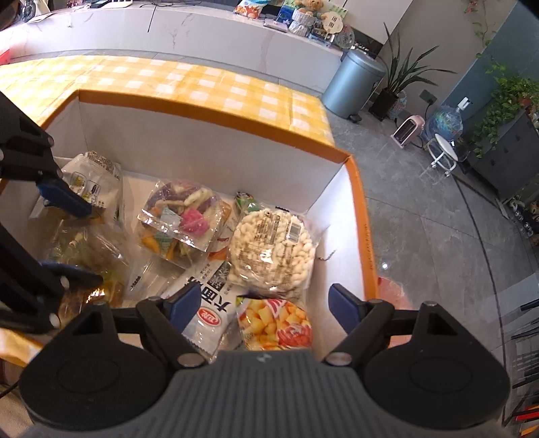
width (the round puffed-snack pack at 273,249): 81 mm.
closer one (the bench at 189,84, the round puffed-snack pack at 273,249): The round puffed-snack pack.
